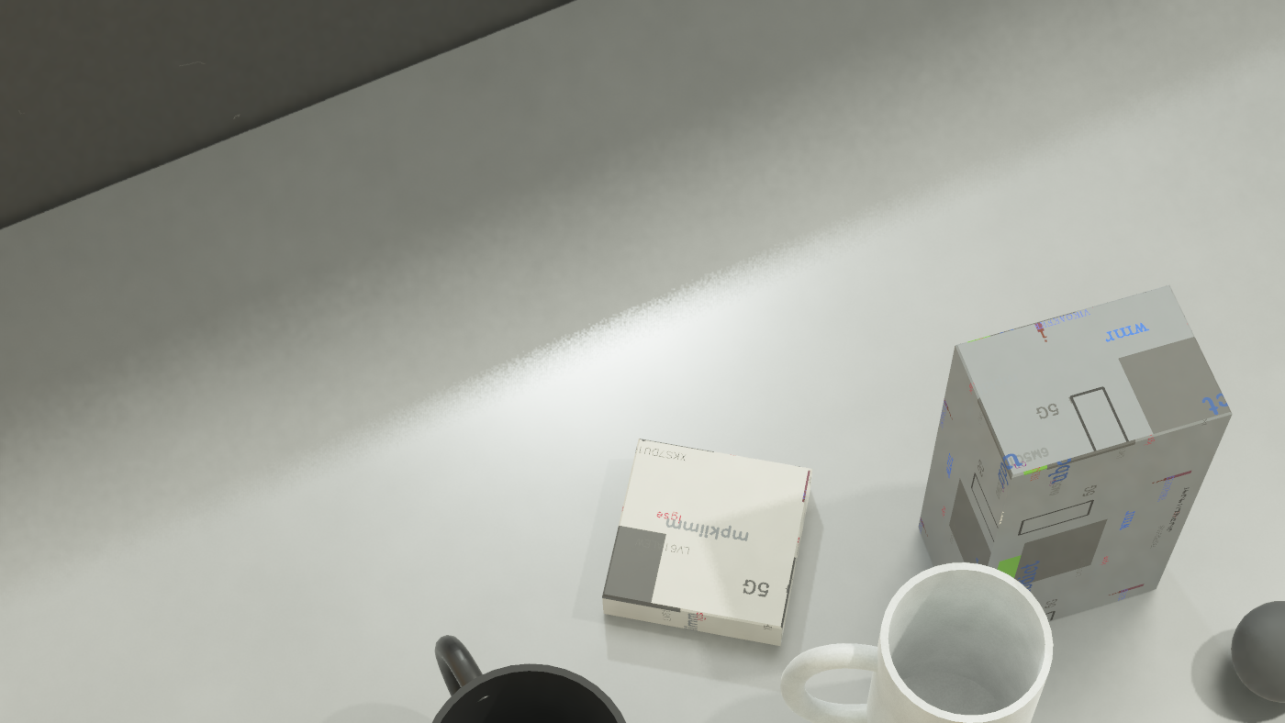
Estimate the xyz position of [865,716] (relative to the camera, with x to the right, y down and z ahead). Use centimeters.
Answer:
(9.2, 14.7, 97.6)

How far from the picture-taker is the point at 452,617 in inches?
40.76

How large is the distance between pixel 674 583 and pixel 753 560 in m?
0.036

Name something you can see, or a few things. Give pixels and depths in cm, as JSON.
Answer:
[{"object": "mug", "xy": [940, 654], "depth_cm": 99.8}]

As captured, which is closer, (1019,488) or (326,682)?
(1019,488)

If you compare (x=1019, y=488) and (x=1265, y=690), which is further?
(x=1265, y=690)

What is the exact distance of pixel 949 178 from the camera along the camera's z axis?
3.746 feet

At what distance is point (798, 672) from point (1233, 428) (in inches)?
10.51

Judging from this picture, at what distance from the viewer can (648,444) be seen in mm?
1051

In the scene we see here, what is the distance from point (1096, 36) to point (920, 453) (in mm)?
254

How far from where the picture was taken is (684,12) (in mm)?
1193

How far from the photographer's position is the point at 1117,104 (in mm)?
1161

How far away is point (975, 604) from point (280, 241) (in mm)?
390

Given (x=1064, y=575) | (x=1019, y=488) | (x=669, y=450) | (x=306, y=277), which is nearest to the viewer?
(x=1019, y=488)

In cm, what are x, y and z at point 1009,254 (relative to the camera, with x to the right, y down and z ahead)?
(17.4, -5.1, 112.0)

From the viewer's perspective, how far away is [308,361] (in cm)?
109.9

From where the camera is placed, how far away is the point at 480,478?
3.504ft

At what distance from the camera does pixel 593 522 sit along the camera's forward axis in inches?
41.59
